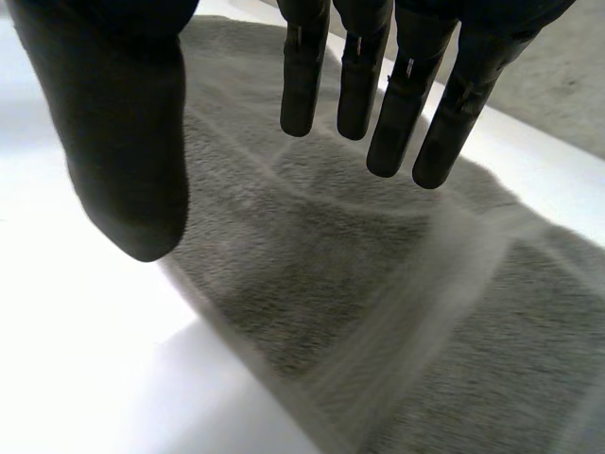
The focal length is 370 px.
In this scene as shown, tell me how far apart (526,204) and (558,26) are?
1.067 feet

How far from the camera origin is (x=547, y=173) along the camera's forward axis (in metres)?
0.48

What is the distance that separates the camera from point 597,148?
561mm

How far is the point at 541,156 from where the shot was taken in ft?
1.70

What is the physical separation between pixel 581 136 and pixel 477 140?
200 millimetres

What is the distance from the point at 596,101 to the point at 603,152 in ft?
0.25

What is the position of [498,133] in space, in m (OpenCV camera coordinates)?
(0.295, -0.133, 0.547)

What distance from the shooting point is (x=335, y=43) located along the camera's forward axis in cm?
72.6

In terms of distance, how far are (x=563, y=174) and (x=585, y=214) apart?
0.09 meters

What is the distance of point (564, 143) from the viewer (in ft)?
1.90

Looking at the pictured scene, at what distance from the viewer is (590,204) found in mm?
446

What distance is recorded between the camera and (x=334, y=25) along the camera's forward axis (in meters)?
0.78

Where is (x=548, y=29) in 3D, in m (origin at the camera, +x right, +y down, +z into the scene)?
(0.376, -0.293, 0.556)

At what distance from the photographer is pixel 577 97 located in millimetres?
559
